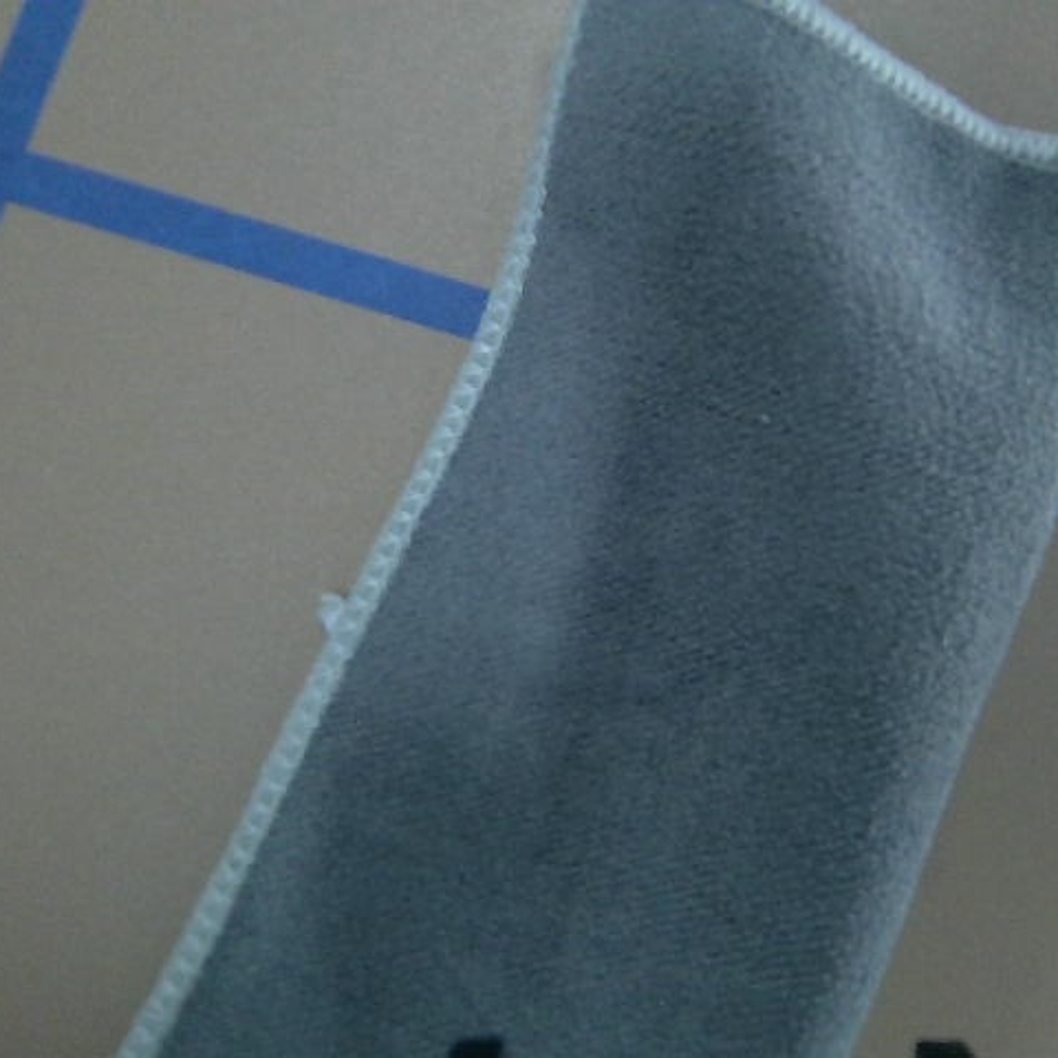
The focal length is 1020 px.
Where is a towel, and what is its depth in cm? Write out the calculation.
Location: (732, 620)
Edges: (400, 500), (966, 747)
Span in the image = √((966 − 400)² + (747 − 500)²) = 618 px
Physical span ≈ 10.6 cm
Distance from the camera = focal length × physical span / span in the image = 1020 × 10.6 / 618 = 17.5 cm
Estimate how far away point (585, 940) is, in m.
0.171
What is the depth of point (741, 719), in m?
0.172
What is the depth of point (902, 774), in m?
0.171
